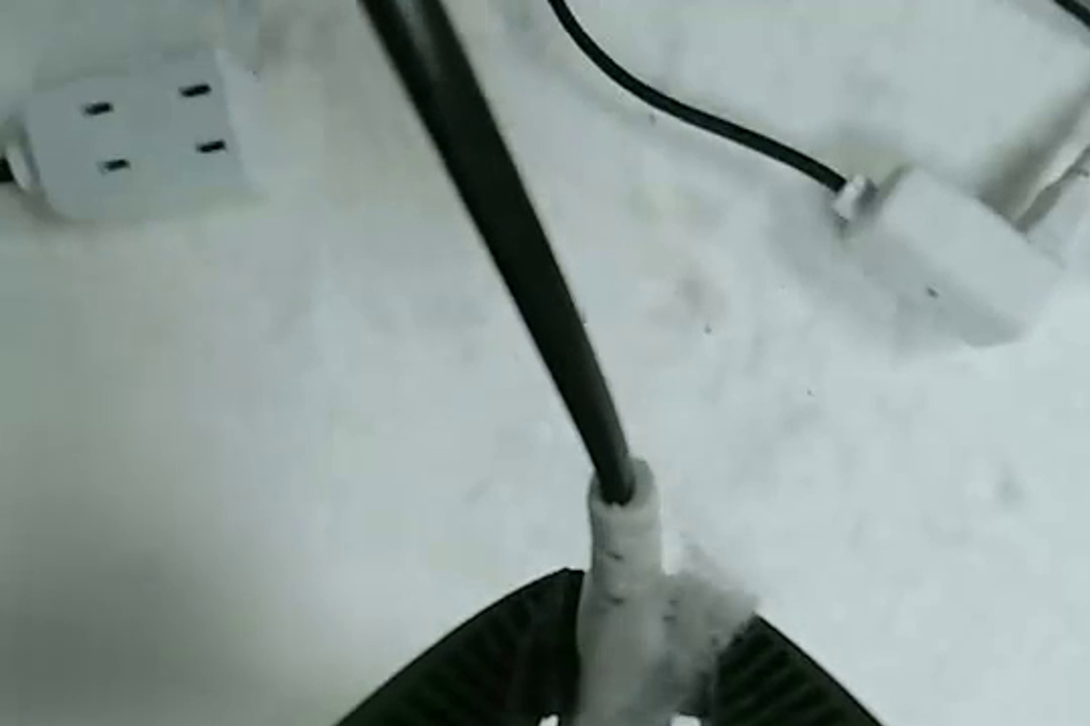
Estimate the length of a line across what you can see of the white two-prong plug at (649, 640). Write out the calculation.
True span ≈ 2.0 cm
Endpoints: (576, 631), (724, 650)
Span in the image = √((724 − 576)² + (650 − 631)²) = 149 px
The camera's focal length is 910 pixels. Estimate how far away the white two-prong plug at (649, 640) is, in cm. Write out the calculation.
Depth = focal length × true span / span in the image = 910 × 2.0 / 149 = 12.2 cm
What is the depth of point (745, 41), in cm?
22.6
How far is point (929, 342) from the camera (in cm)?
24.5
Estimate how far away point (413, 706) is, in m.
0.103
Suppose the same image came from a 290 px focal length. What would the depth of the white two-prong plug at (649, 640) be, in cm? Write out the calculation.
Depth = focal length × true span / span in the image = 290 × 2.0 / 149 = 3.9 cm
